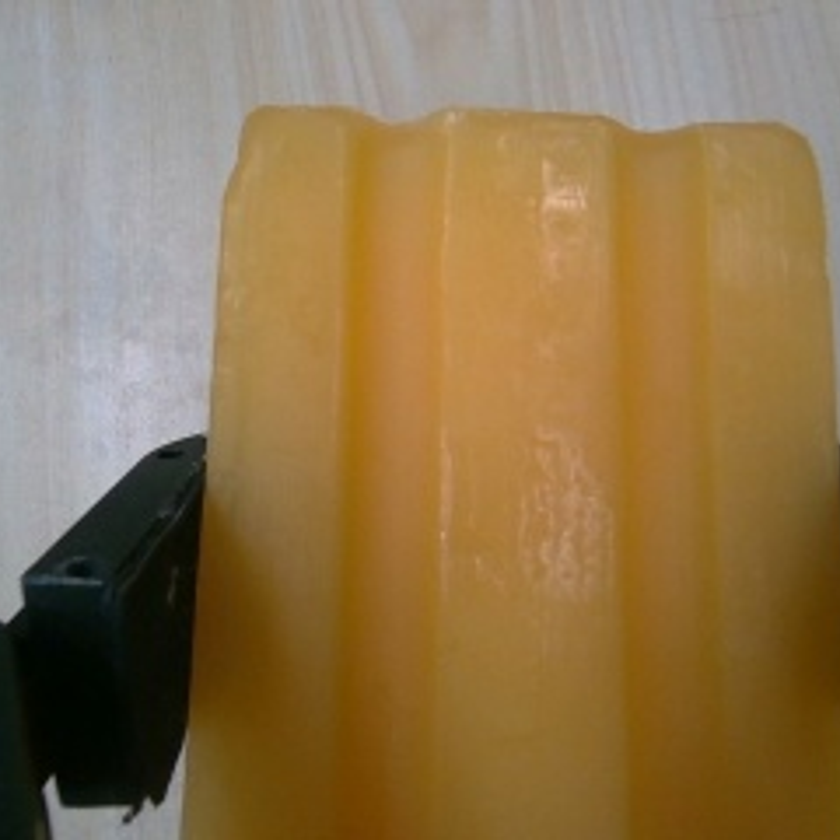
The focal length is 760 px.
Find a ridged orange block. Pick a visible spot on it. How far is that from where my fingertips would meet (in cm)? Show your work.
Where the fingertips would meet: pixel (493, 463), depth ≈ 11.2 cm
Ridged orange block: pixel (523, 652), depth ≈ 7.6 cm
Forward = object depth - fingertip depth = 7.6 - 11.2 = -3.6 cm
Right of the fingertips ≈ 0.0 cm
Down from the fingertips ≈ 1.7 cm
Total distance = √(forward² + right² + down²) = √((-3.6)² + 0.0² + 1.7²) = 4.0 cm
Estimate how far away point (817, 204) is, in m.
0.086
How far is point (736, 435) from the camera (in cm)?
8.0
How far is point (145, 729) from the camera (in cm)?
6.9
